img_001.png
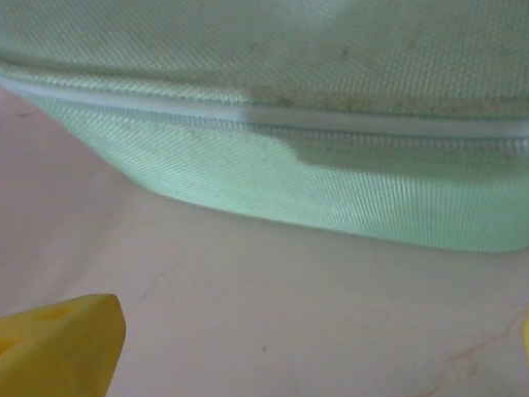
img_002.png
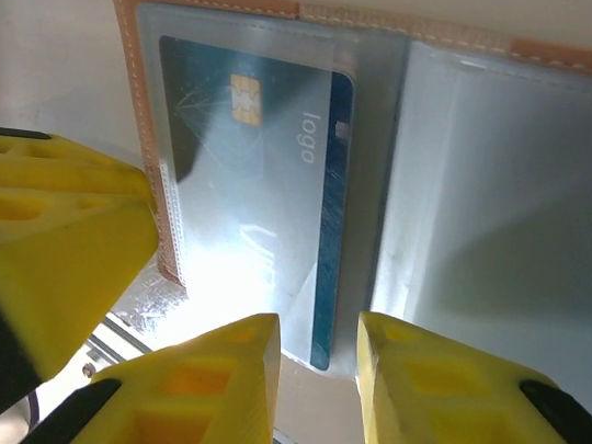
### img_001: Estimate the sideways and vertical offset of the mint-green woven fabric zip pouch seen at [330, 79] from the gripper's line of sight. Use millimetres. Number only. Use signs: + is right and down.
[2, -47]

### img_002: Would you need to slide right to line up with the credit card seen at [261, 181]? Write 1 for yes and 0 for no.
0

